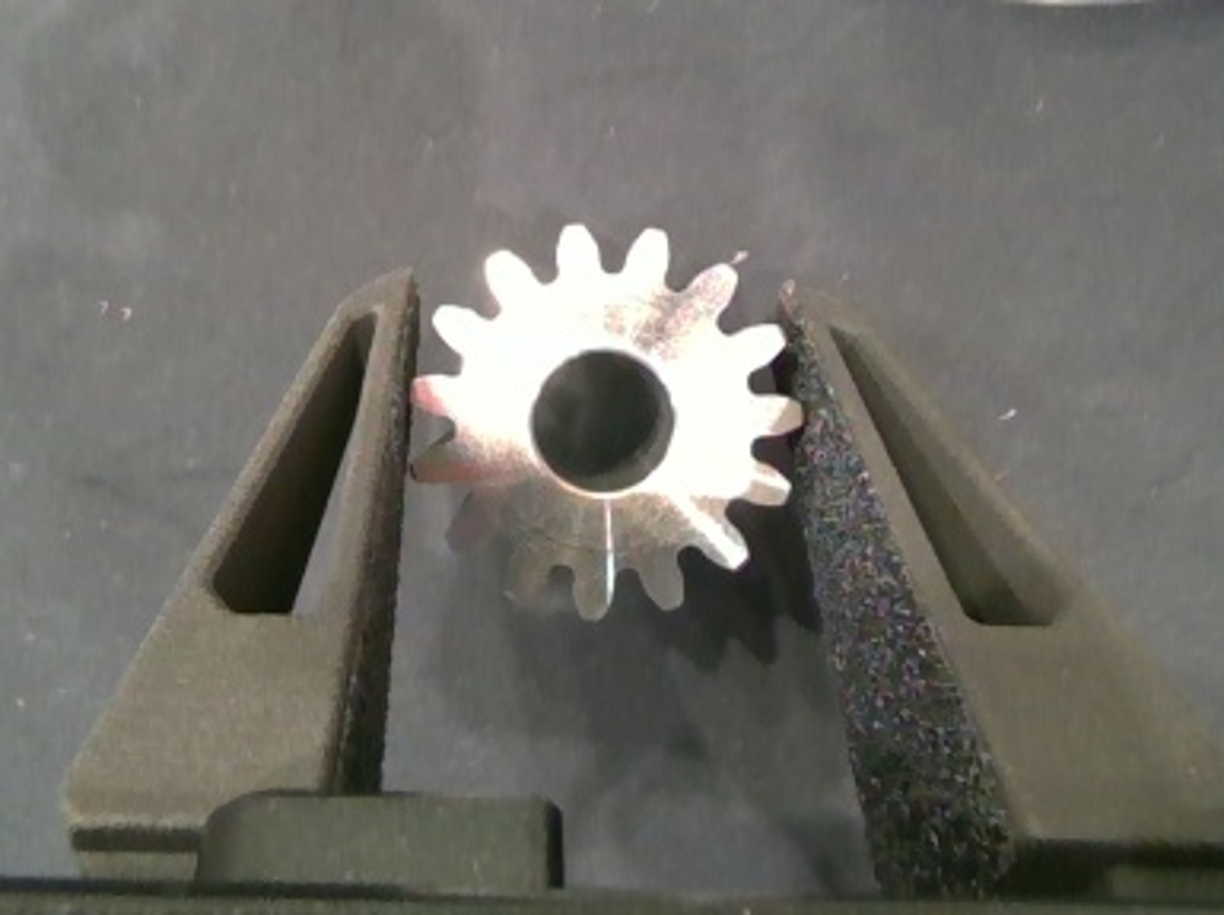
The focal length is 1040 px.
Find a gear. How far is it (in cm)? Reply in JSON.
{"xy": [548, 449], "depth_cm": 12.4}
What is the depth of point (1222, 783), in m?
0.066
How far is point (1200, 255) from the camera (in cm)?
14.4
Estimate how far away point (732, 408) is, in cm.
11.7
